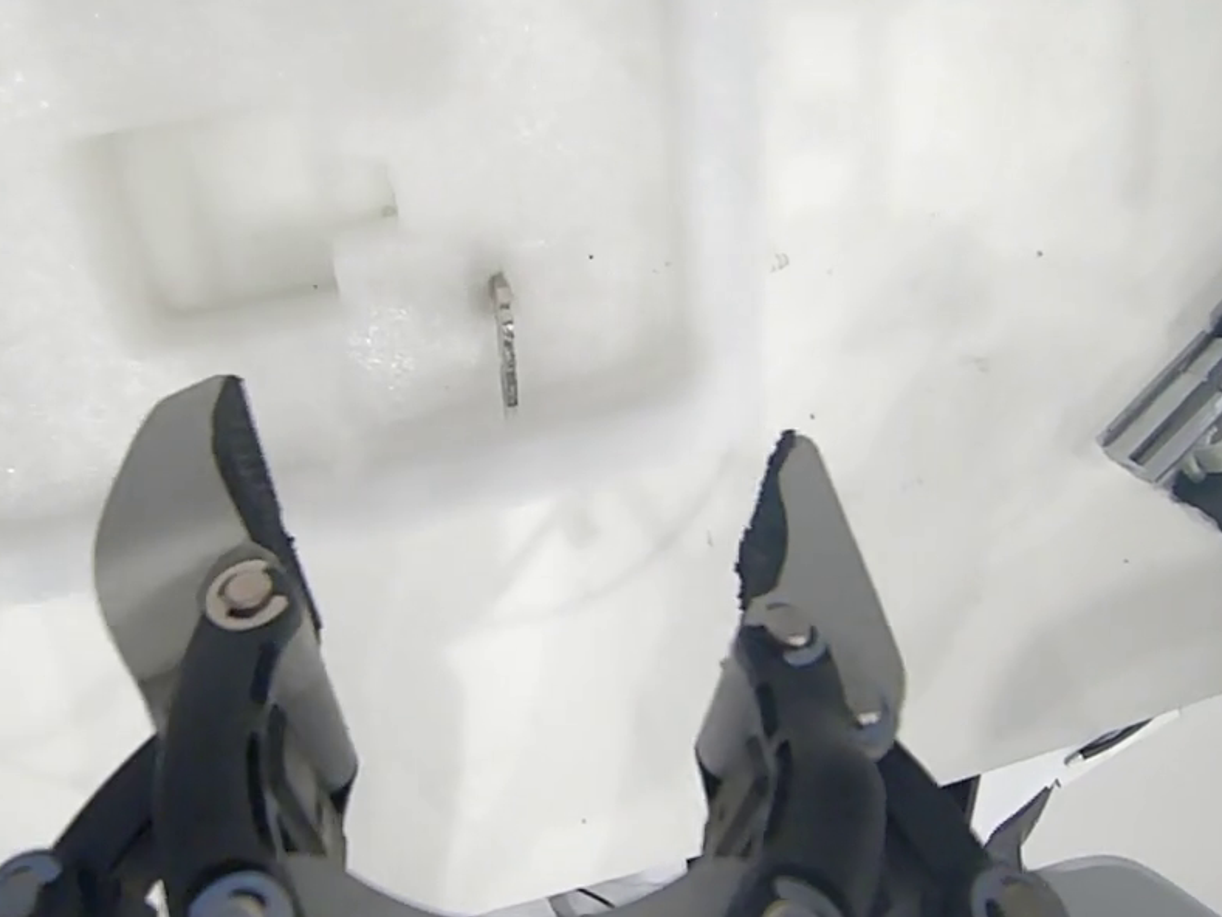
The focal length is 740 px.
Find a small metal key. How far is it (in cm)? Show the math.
Location: (504, 341)
Edge pixels: (498, 271), (515, 410)
Apparent span = √((515 - 498)² + (410 - 271)²) = 140 px
True span ≈ 3.8 cm
Depth = focal length · true span / apparent span = 740 · 3.8 / 140 = 20.1 cm
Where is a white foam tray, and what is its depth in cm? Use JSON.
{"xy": [36, 72], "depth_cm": 13.0}
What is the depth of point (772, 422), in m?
0.22
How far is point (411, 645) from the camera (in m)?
0.23
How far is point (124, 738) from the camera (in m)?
0.23
